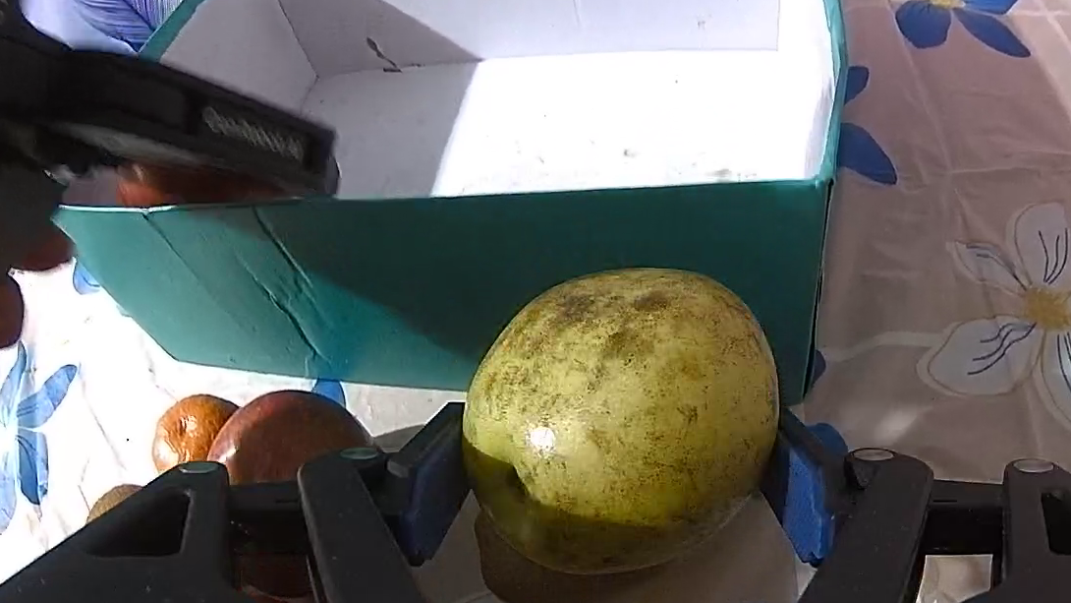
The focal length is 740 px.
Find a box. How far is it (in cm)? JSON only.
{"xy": [556, 75], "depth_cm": 37.7}
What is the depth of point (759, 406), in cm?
11.5
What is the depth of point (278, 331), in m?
0.250
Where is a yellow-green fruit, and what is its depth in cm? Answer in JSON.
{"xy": [622, 412], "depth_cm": 10.6}
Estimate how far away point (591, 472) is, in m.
0.105
